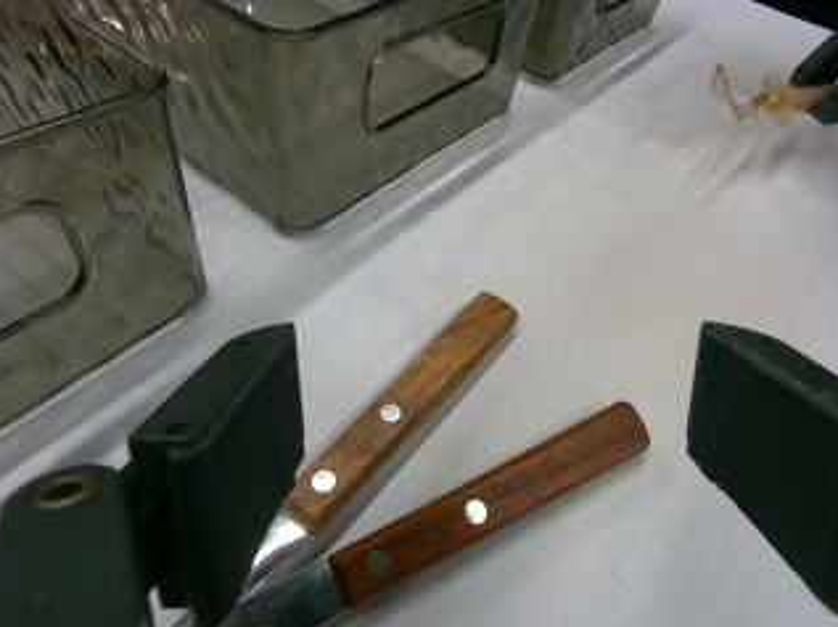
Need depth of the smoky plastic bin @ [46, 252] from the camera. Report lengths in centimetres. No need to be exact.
19cm.

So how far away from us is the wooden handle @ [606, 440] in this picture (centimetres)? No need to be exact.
17cm.

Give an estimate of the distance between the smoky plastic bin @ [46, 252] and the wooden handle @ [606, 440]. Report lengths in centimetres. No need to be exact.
19cm.

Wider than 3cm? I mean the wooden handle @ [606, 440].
No.

